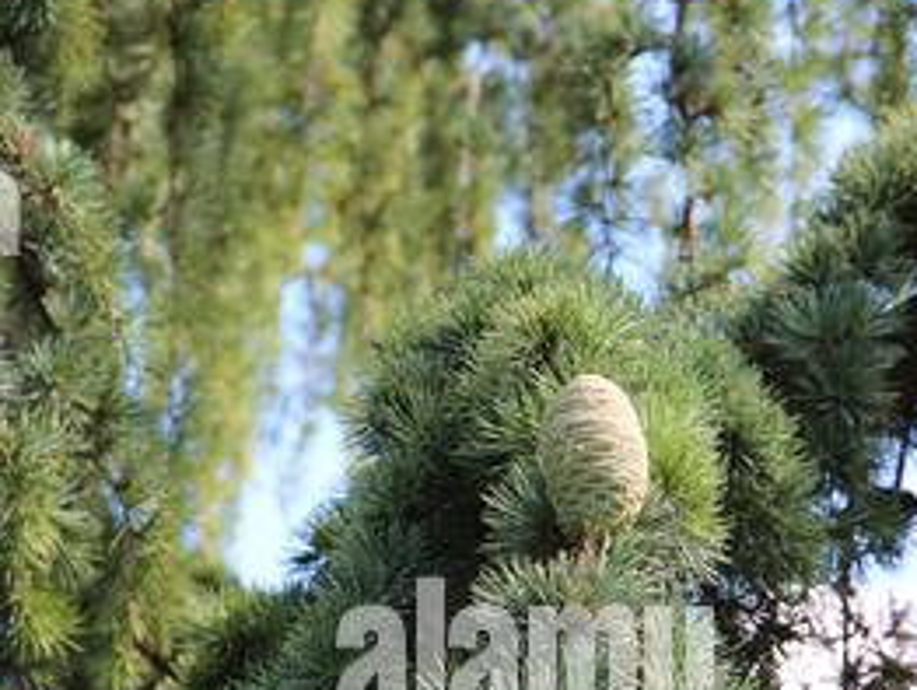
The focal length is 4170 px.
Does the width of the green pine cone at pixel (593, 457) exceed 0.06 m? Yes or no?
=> No.
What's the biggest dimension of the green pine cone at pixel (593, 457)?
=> About 0.07 m.
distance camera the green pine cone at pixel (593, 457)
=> About 1.92 m.
